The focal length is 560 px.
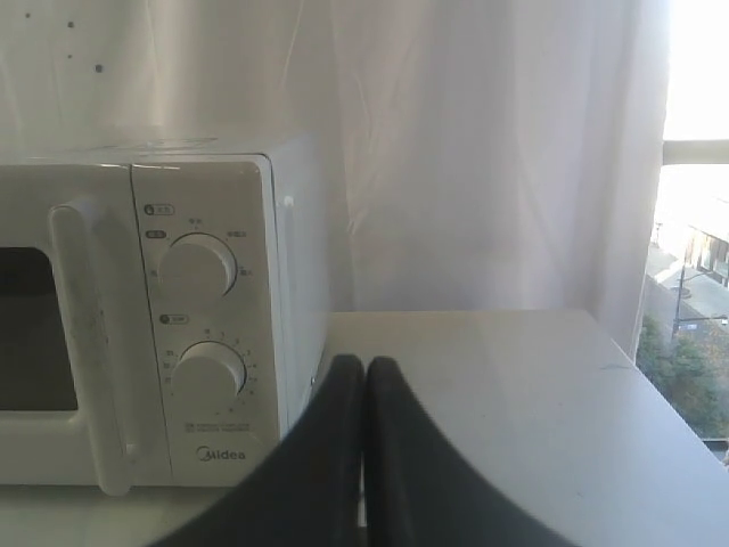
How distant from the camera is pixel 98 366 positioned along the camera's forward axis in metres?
0.360

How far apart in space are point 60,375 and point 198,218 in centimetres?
17.1

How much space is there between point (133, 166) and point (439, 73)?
515mm

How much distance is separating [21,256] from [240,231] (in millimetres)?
154

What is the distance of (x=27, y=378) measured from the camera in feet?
1.378

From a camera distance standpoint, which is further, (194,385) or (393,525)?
(194,385)

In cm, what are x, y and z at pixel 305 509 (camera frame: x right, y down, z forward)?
(-0.7, 3.0, 6.5)

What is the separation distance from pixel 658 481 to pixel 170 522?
367mm

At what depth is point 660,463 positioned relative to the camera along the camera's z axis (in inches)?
18.00

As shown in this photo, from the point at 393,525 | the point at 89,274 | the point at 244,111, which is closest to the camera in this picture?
the point at 393,525

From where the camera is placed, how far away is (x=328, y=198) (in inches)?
32.19

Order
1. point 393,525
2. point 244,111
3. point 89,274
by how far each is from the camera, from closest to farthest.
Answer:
1. point 393,525
2. point 89,274
3. point 244,111

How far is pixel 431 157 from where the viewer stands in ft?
2.598

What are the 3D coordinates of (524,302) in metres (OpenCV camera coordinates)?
(0.241, 0.079, 0.839)

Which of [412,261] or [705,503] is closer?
[705,503]

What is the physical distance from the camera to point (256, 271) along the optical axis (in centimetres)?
36.6

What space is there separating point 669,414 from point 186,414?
1.405 feet

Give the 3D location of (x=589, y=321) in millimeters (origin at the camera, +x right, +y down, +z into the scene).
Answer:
(295, 94, 736)

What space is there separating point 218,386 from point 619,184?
63.9 cm

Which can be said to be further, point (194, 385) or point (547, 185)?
point (547, 185)

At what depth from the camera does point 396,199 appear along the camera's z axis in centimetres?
81.2

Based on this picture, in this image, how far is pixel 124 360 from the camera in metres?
0.383

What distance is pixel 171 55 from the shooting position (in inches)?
30.47
